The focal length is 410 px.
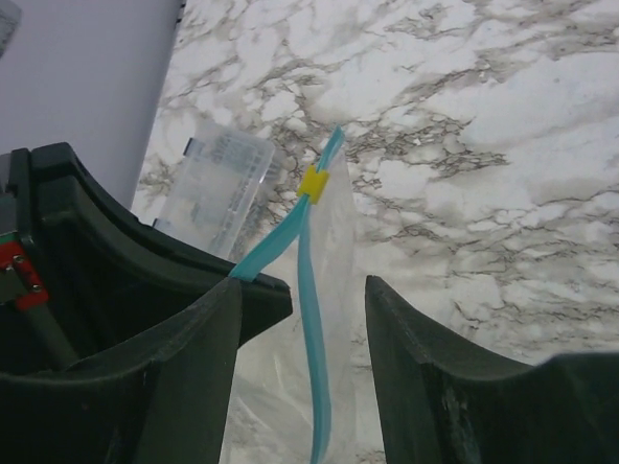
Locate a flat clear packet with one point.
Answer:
[216,183]

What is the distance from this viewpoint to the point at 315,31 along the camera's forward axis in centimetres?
52.3

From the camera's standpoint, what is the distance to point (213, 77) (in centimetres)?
61.8

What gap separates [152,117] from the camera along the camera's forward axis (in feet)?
2.42

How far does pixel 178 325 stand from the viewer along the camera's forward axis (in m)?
0.10

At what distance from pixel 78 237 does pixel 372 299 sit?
89 mm

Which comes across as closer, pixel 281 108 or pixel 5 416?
pixel 5 416

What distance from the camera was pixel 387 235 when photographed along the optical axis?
408mm

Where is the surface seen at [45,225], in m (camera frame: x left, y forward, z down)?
(0.073, 0.115, -0.002)

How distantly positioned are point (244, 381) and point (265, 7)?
0.51 meters

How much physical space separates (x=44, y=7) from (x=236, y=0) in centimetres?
27.3

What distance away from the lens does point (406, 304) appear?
0.357ft

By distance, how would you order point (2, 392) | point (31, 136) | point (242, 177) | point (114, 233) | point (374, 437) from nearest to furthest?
point (2, 392) < point (114, 233) < point (374, 437) < point (242, 177) < point (31, 136)

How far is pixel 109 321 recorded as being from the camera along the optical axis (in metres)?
0.14

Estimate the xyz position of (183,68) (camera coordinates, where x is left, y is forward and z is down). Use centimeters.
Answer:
(20.4, 66.8, -26.6)

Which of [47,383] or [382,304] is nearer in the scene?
[47,383]

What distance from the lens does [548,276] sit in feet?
1.06
